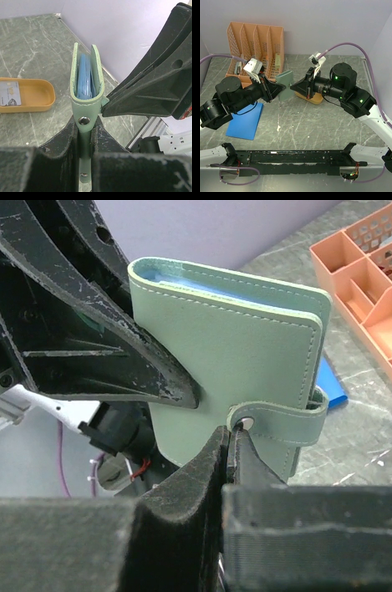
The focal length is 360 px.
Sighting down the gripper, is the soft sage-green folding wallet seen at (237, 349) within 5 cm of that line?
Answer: Yes
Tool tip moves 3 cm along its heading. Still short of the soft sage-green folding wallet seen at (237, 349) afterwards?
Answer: No
